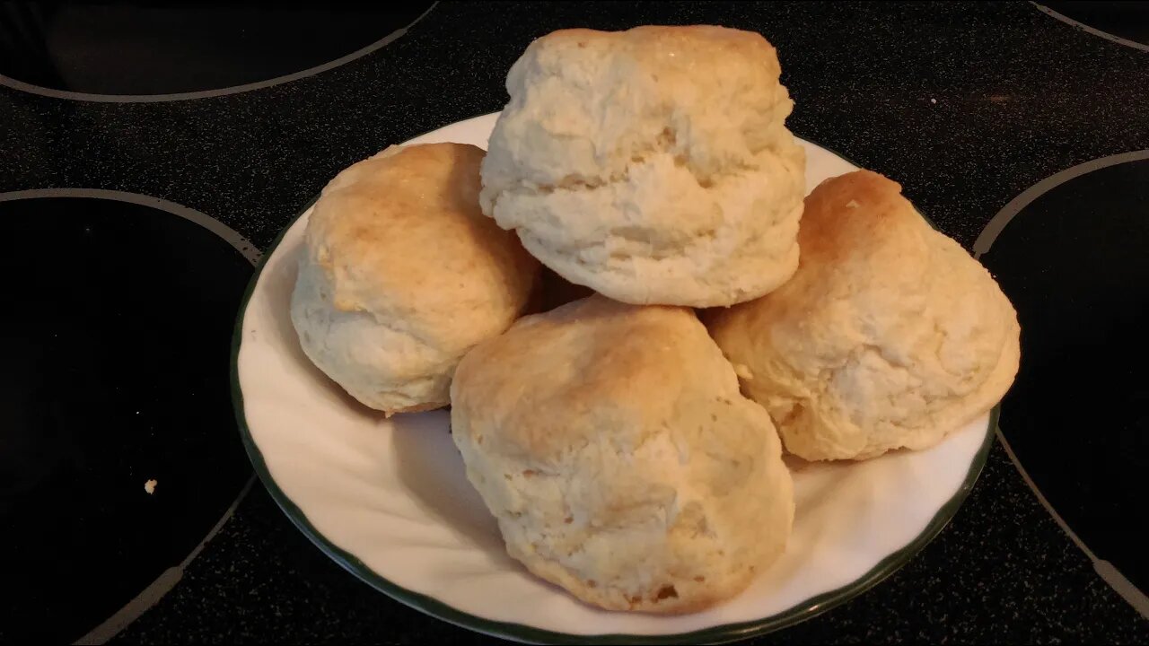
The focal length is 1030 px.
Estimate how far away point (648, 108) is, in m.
0.213
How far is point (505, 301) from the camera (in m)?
0.247
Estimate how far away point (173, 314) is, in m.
0.303
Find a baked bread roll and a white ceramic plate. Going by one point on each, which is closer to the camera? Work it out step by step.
Baked bread roll: pixel (622, 457), depth ~ 20.7 cm
White ceramic plate: pixel (462, 546), depth ~ 22.8 cm
Compare the depths: 20.7 < 22.8
Closer to the camera: baked bread roll
